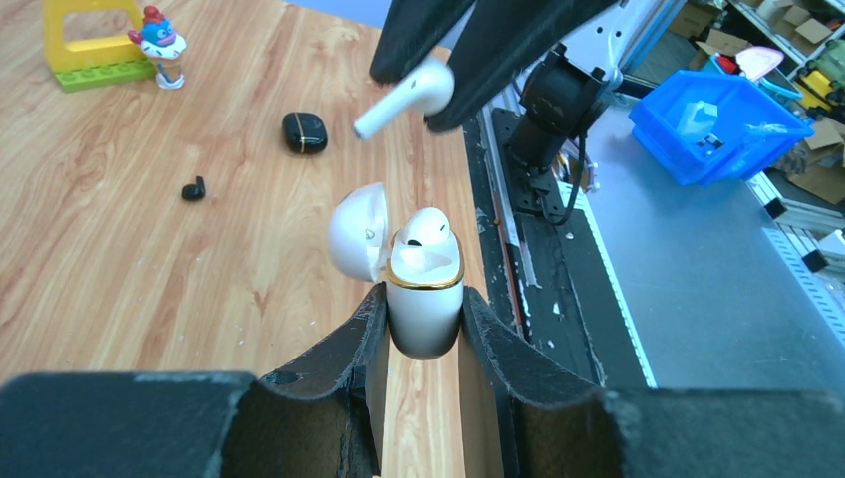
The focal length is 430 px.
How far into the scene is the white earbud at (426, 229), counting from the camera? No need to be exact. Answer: 5in
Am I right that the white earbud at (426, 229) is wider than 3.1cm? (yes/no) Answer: no
